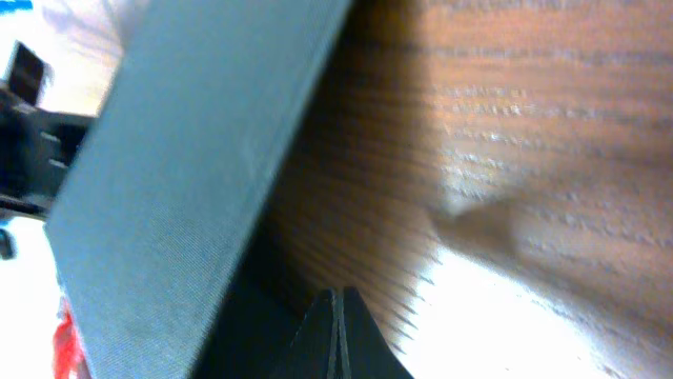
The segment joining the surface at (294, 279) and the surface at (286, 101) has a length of 10.0 cm.
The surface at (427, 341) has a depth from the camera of 11.5 cm.
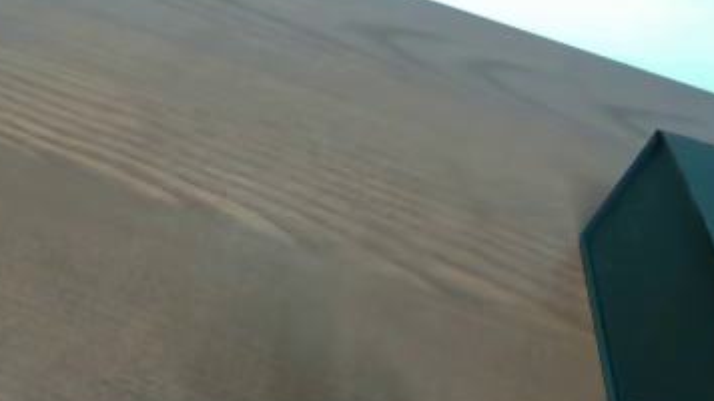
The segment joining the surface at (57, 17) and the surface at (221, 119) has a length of 14.2 cm.
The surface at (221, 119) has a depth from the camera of 38.2 cm.
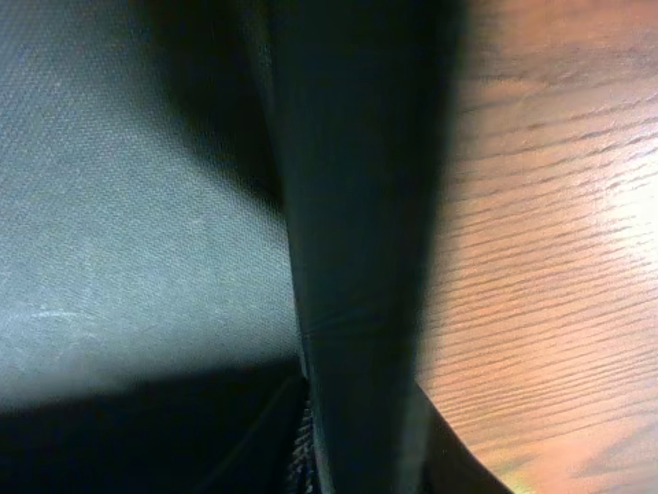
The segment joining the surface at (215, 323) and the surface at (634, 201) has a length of 12.7 cm.
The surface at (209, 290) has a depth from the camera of 11.5 cm.
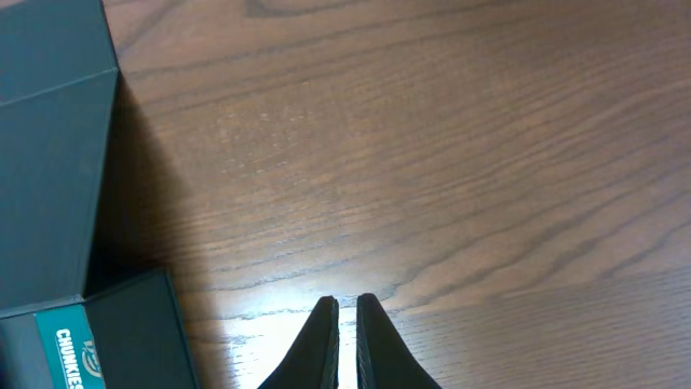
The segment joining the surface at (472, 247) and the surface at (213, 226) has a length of 20.3 cm.
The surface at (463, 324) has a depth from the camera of 26.2 cm.
